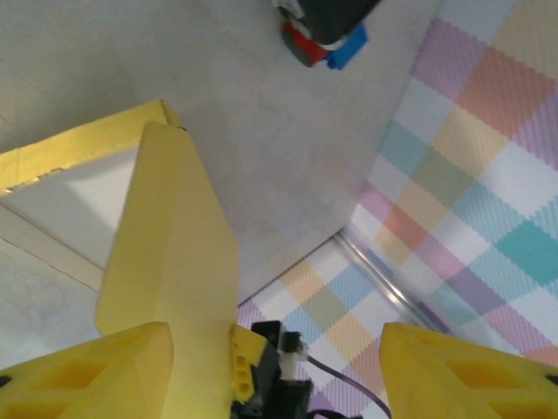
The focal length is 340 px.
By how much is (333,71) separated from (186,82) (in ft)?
0.602

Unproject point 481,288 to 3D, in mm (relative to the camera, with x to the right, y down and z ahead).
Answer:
(386, 145, 631)

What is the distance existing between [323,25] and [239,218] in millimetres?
303

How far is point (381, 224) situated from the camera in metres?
0.782

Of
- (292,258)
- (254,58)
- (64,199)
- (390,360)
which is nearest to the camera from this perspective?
(390,360)

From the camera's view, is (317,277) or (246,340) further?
(317,277)

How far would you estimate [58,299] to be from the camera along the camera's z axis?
1.151 ft

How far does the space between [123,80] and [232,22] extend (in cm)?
9.0

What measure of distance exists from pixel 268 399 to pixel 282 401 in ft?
0.049

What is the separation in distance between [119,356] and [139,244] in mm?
93

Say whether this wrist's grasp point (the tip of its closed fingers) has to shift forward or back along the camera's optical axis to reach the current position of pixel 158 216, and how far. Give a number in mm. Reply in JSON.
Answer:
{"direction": "forward", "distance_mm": 77}

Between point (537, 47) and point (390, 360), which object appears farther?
point (537, 47)

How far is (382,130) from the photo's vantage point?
1.934 ft

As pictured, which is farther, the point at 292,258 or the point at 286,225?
the point at 292,258

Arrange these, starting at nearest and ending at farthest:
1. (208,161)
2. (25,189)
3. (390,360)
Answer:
(390,360) → (25,189) → (208,161)

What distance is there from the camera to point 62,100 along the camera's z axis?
8.41 inches

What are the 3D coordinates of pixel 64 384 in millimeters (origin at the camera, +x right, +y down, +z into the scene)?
(-43, 36, 69)

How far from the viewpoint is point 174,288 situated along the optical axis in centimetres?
17.7

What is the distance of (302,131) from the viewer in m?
0.426

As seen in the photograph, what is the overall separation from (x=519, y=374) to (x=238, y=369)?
0.275 meters

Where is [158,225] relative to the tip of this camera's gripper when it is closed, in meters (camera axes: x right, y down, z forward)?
(-0.058, -0.028, 0.075)

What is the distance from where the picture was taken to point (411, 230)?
0.704 metres

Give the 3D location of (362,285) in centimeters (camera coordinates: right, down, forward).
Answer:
(23.1, 19.4, 89.5)

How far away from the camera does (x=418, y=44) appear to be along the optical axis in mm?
455

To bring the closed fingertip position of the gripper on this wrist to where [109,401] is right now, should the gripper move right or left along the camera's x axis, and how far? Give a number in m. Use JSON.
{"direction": "left", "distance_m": 0.030}

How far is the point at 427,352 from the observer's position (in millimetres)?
72

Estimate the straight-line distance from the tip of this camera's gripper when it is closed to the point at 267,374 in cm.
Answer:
25.2
